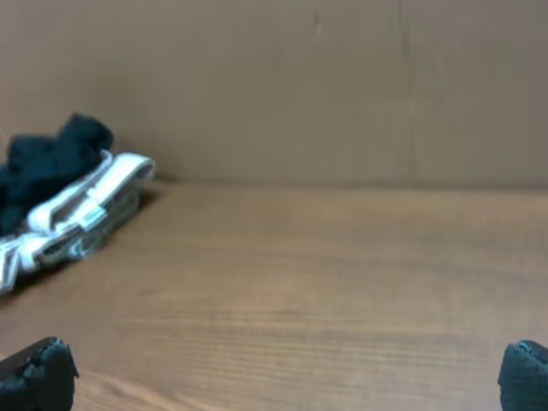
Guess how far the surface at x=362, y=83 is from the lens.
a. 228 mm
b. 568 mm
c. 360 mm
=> b
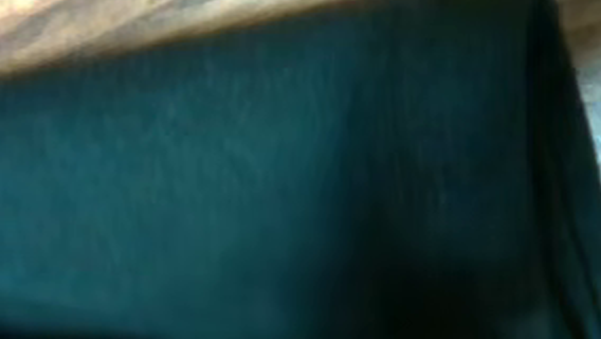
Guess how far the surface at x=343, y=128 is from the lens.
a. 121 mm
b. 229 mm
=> a
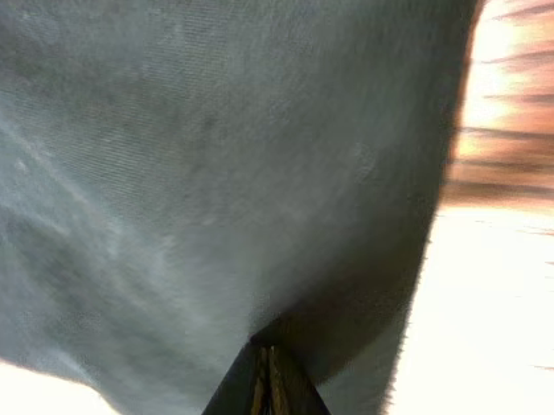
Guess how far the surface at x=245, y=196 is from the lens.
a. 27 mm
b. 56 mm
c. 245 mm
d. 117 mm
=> d
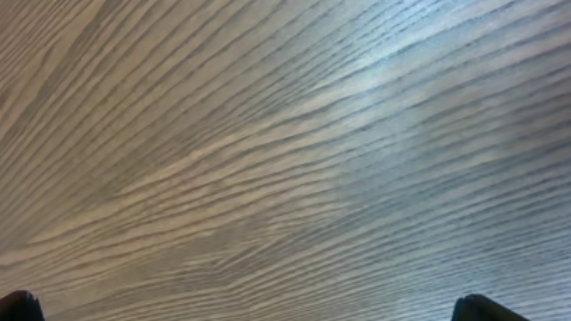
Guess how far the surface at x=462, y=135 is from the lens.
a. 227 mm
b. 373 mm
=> a
